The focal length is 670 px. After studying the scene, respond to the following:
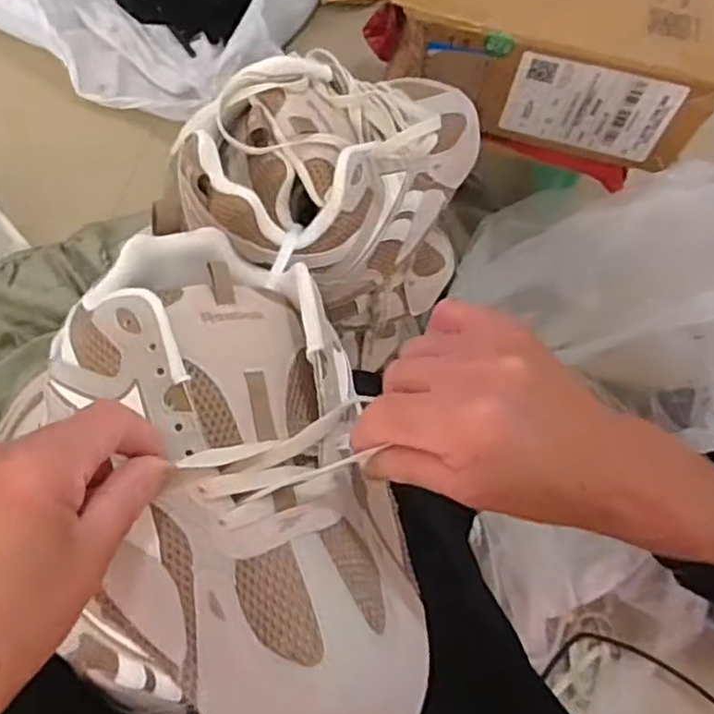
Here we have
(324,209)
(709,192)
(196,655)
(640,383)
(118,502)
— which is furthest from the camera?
(640,383)

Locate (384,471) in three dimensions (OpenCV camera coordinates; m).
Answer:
(0.010, 0.045, 0.284)

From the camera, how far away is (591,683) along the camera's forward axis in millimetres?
738

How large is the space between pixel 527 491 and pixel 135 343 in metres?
0.172

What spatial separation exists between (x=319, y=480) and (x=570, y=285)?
430mm

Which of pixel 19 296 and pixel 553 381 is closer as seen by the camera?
pixel 553 381

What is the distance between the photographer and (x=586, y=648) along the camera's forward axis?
2.457 ft

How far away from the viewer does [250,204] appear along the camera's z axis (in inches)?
14.25

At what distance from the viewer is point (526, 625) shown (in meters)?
0.705

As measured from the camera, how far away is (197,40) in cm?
102.5

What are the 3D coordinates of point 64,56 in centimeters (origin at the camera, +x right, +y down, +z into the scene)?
(-44.2, -45.2, 93.0)

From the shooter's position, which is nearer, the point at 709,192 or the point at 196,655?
the point at 196,655

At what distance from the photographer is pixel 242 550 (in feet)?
0.942

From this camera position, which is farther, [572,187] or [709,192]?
[572,187]

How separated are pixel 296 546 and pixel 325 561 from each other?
0.53 inches

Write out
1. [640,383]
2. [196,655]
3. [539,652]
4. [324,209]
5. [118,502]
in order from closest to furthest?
1. [118,502]
2. [196,655]
3. [324,209]
4. [539,652]
5. [640,383]

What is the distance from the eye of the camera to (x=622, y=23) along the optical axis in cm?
60.7

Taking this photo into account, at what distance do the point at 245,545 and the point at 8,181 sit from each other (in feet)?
2.792

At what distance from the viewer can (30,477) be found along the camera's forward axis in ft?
0.695

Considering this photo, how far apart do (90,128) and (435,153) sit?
0.693m

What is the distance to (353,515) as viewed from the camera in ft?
1.049

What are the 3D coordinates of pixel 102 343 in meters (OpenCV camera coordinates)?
(-0.117, -0.008, 0.300)

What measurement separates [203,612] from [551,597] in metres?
0.510
